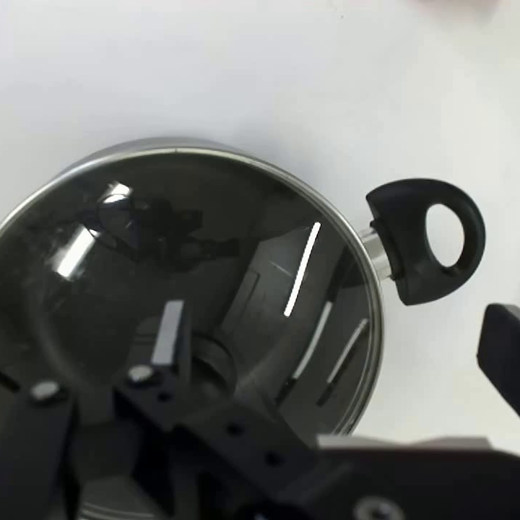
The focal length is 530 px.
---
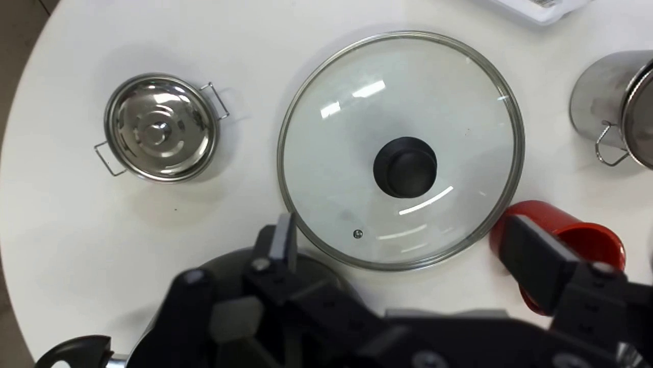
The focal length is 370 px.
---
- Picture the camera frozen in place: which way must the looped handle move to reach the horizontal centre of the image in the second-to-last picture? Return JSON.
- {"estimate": "left"}
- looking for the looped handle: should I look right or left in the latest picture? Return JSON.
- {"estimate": "right"}
